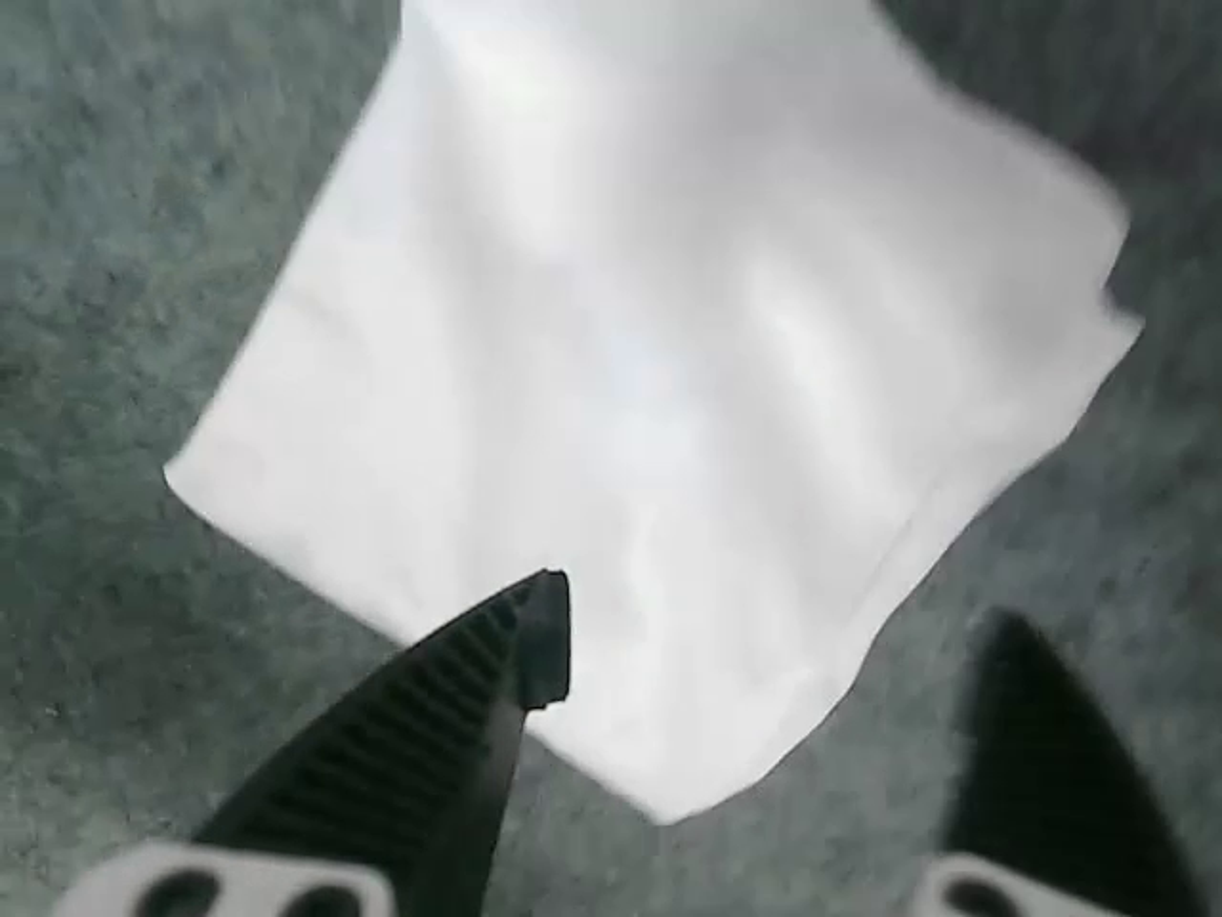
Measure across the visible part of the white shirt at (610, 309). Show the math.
True size ≈ 16.0 cm
Opposite edges: (352, 137), (954, 538)
Apparent size = √((954 - 352)² + (538 - 137)²) = 723 px
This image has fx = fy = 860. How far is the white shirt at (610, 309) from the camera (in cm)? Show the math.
Depth = focal length × true size / apparent size = 860 × 16.0 / 723 = 19.0 cm
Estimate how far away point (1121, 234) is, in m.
0.173
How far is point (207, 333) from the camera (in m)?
0.202
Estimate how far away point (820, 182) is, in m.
0.177
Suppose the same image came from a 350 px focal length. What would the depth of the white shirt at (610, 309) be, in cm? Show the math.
Depth = focal length × true size / apparent size = 350 × 16.0 / 723 = 7.7 cm
